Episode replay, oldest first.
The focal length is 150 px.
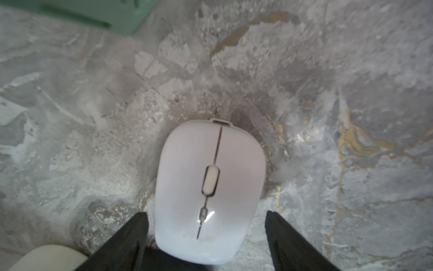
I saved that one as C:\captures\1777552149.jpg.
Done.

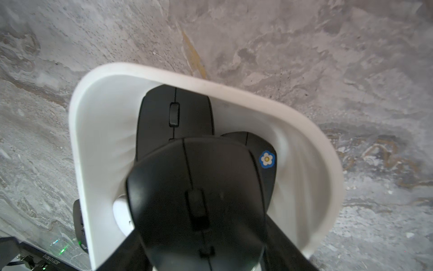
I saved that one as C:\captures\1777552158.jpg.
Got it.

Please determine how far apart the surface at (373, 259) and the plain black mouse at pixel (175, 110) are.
0.231 m.
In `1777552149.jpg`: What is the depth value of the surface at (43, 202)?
0.134 m.
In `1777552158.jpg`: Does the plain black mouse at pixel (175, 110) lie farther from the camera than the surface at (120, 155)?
Nope.
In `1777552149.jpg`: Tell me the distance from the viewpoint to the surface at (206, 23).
0.070 m.
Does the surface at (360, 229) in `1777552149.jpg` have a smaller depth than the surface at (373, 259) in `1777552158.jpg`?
Yep.
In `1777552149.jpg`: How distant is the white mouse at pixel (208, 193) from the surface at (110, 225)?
0.117 m.
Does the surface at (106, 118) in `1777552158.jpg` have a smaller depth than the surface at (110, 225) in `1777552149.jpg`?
Yep.
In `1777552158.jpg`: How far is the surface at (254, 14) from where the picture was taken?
0.110 m.
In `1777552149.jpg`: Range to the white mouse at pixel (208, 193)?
0.077 m.
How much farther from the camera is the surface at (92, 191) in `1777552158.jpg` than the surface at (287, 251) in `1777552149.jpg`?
0.053 m.
